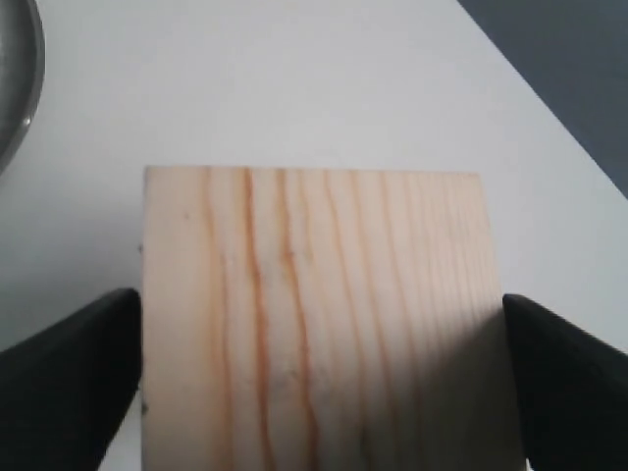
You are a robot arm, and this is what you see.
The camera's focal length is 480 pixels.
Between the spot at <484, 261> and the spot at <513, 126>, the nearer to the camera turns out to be the spot at <484, 261>.
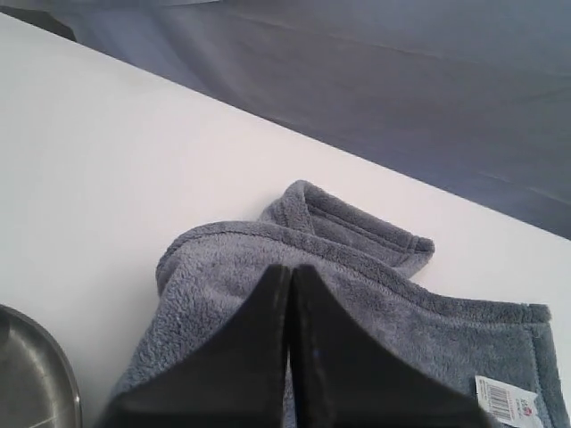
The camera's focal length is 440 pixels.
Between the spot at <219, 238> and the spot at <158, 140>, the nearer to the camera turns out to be the spot at <219, 238>.
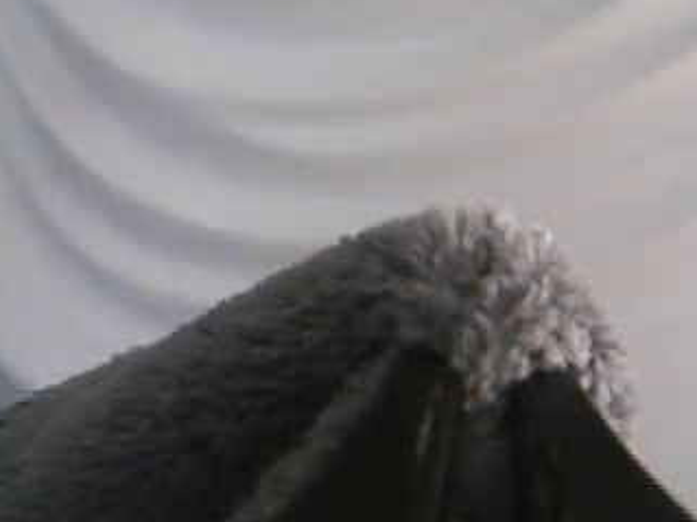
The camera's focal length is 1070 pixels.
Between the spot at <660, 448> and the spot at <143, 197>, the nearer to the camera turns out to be the spot at <660, 448>.
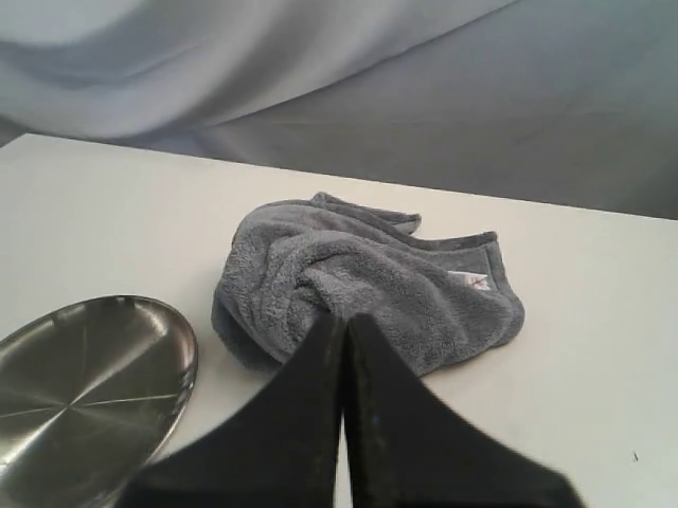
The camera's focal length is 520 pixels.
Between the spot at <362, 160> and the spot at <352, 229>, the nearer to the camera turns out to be the spot at <352, 229>.
